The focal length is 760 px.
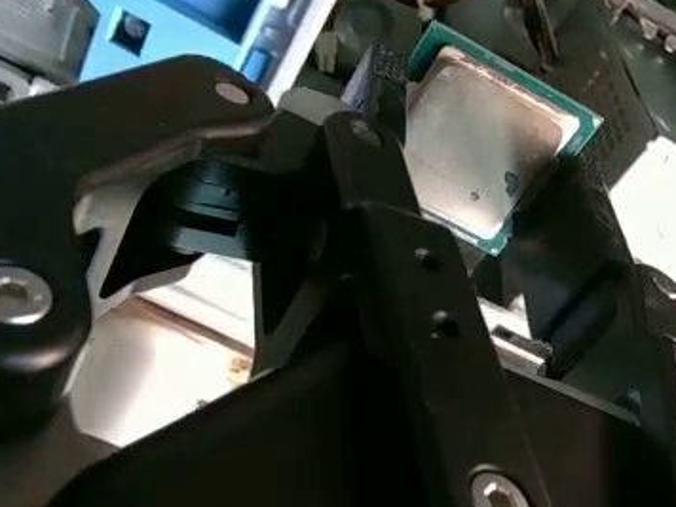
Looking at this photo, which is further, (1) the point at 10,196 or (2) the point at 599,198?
(2) the point at 599,198

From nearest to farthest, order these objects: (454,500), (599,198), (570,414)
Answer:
1. (454,500)
2. (570,414)
3. (599,198)

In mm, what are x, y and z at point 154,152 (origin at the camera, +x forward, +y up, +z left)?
(95, 12, 22)

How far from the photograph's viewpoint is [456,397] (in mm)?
74

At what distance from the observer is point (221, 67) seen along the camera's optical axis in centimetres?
11.7

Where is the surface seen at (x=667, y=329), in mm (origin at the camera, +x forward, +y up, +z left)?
(107, -11, -49)

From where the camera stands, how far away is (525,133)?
0.15 metres

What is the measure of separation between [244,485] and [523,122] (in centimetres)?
10.1

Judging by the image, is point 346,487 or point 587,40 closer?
point 346,487

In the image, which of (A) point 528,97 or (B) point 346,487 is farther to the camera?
(A) point 528,97

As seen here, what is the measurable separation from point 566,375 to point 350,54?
0.947ft

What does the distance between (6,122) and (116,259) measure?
25 millimetres

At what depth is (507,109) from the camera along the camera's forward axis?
0.469 feet

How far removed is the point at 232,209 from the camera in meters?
0.11

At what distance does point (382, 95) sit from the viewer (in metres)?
0.13

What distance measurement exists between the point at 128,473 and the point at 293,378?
2.0 cm

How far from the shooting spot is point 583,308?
126 mm

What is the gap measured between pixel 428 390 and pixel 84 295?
3.4 cm

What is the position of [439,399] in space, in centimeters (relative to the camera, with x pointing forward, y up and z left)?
(7.2, -1.4, -1.0)

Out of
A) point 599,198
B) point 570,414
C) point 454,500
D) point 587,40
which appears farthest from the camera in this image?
point 587,40

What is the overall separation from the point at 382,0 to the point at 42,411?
12.84 inches

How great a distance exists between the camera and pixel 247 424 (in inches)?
2.82

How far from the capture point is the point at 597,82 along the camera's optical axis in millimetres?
287
